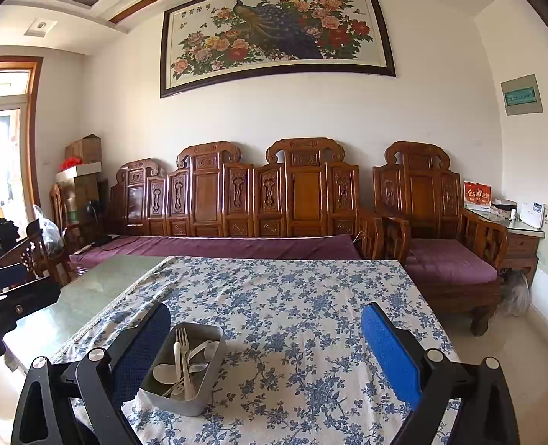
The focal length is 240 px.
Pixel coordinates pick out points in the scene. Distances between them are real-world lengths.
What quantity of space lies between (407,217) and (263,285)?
115.9 cm

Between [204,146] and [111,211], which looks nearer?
[204,146]

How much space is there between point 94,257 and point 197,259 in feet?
3.228

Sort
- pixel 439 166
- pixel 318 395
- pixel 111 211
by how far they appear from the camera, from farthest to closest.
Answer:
pixel 111 211 → pixel 439 166 → pixel 318 395

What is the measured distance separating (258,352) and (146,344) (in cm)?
43.9

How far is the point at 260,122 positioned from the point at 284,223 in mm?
733

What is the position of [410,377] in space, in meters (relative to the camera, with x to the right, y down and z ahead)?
(0.049, 0.053, 0.059)

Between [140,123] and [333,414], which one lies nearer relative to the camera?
[333,414]

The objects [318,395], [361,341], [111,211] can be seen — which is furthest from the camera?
[111,211]

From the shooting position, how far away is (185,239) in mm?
1580

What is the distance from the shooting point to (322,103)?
1.453 metres

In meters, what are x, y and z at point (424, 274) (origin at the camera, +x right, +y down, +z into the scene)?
(0.688, 0.219, 0.895)

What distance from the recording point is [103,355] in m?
0.058

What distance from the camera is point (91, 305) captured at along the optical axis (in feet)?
1.939

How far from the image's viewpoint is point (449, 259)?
38.64 inches

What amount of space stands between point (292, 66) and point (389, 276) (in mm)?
1476

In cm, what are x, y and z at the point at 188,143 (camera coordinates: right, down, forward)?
(-65.7, -62.8, 168.0)

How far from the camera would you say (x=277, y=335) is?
0.508 meters

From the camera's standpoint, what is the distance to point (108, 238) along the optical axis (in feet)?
5.461

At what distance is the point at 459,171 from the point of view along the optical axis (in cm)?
134.4

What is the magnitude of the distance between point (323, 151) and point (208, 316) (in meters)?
1.265

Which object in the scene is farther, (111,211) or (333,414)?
(111,211)

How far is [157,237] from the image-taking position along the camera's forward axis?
169.9 cm
